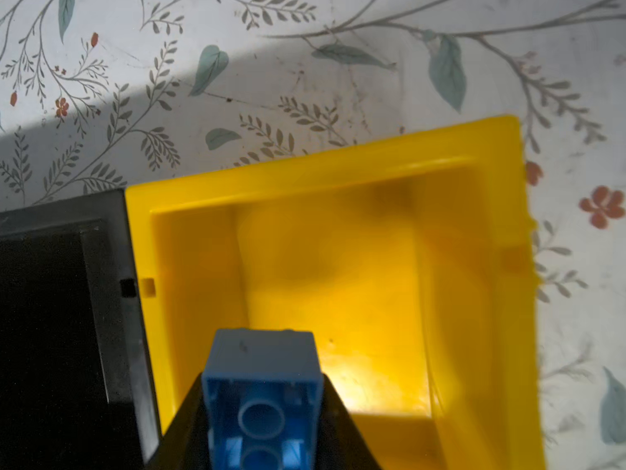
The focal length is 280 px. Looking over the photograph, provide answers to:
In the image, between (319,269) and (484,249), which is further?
(319,269)

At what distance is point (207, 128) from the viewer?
16.6 cm

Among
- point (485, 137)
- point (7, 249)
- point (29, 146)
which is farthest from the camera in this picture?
point (29, 146)

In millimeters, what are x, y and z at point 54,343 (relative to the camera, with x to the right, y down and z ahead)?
(-173, 68, 163)

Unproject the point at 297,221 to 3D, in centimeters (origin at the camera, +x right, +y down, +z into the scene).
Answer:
(-1.1, -0.8, 16.4)

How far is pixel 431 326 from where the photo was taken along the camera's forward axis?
0.524 ft

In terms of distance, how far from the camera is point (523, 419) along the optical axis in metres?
0.09

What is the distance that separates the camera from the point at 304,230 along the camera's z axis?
164 millimetres

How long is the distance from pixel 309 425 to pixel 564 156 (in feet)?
0.53

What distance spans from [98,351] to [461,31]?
0.29 meters

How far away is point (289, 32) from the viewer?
156 millimetres

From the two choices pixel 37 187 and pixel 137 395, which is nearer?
pixel 137 395

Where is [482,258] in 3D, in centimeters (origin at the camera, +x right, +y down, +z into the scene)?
(4.7, 0.6, 9.0)

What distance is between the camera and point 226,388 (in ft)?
0.24

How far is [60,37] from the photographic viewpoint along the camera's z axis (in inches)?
6.65

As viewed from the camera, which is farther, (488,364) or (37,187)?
(37,187)

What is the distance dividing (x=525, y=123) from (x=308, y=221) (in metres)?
0.11

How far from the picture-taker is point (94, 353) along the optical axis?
185 millimetres

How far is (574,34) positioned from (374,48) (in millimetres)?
85

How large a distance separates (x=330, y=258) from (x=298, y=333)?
0.265ft

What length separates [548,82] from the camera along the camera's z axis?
0.15 meters

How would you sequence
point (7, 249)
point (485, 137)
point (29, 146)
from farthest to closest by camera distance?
point (29, 146) → point (7, 249) → point (485, 137)

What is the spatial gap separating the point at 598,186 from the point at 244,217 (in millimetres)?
171
